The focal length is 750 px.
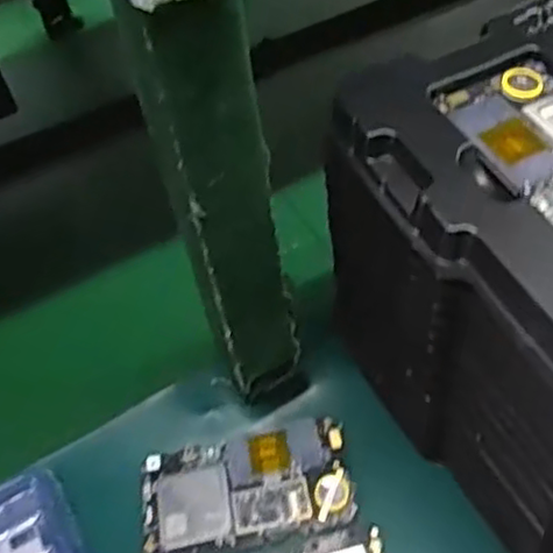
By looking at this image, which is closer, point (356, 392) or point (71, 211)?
point (356, 392)

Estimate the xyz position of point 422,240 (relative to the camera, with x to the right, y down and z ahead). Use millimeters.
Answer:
(66, -17, 332)

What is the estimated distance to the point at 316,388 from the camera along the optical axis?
50.5 cm

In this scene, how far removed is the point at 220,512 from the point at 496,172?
0.27m

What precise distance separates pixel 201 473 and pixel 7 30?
56.0 centimetres

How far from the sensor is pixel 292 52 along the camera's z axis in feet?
2.68

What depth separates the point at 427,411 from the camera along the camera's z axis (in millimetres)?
445

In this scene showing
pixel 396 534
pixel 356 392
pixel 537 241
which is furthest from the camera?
pixel 356 392

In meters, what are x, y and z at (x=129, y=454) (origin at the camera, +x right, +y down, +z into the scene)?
(-0.090, 0.108, 0.490)

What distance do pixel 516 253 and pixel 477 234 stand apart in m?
0.02

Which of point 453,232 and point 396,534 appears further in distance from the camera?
point 396,534

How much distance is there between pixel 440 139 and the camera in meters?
0.34

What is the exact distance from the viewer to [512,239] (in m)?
0.30

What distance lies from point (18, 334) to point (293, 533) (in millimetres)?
354

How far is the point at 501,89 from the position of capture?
0.36 metres

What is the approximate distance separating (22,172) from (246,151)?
1.490 ft

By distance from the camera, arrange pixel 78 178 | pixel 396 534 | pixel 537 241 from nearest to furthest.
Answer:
pixel 537 241 → pixel 396 534 → pixel 78 178

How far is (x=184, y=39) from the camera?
285 millimetres

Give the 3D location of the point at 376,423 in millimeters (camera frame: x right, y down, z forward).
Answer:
(64, 91, 487)

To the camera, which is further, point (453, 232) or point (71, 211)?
point (71, 211)

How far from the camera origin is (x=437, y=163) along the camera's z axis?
33.1 cm

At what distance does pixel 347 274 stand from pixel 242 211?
0.12 metres

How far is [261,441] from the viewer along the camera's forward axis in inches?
19.15
